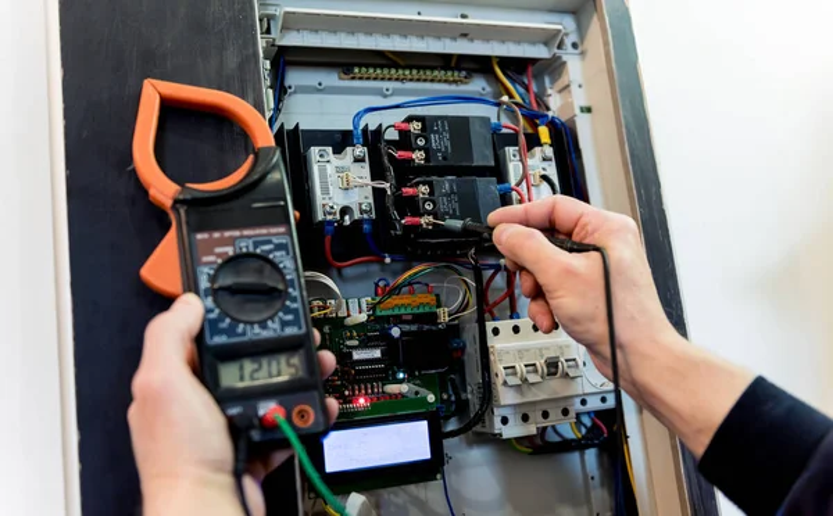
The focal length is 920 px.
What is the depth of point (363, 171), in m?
0.789
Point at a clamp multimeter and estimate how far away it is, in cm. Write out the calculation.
Pixel: (236, 271)
Edges: (181, 85), (283, 443)
Apparent span = √((283 - 181)² + (443 - 85)²) = 372 px
Actual span ≈ 22.8 cm
Depth = focal length · actual span / apparent span = 920 · 22.8 / 372 = 56.4 cm
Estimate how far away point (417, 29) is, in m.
0.817
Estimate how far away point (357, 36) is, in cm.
80.6
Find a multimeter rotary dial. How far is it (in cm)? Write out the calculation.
Pixel: (249, 287)
Edges: (211, 280), (286, 296)
Apparent span = √((286 - 211)² + (296 - 280)²) = 77 px
Actual span ≈ 4.6 cm
Depth = focal length · actual span / apparent span = 920 · 4.6 / 77 = 55.0 cm
